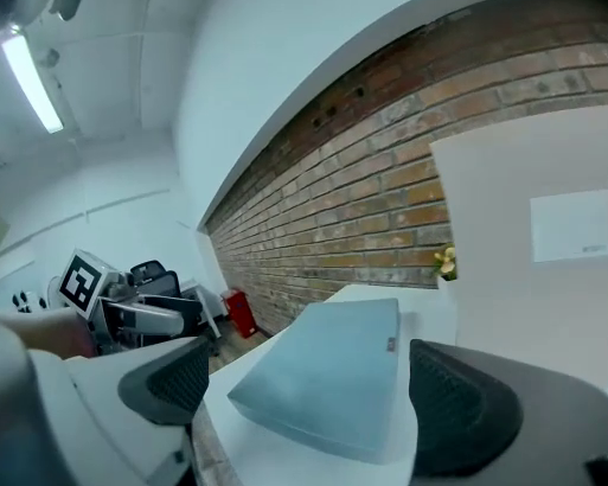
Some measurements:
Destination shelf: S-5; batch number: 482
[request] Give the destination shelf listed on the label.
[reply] The destination shelf is S-5.
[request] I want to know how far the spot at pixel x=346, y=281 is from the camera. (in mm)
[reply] Approximately 708 millimetres
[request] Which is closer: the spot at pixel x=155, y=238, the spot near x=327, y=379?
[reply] The spot near x=327, y=379
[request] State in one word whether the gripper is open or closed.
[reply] Open
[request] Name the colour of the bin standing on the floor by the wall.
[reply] Bright red
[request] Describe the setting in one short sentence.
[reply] It is an indoor room with white walls and a section of exposed brick.
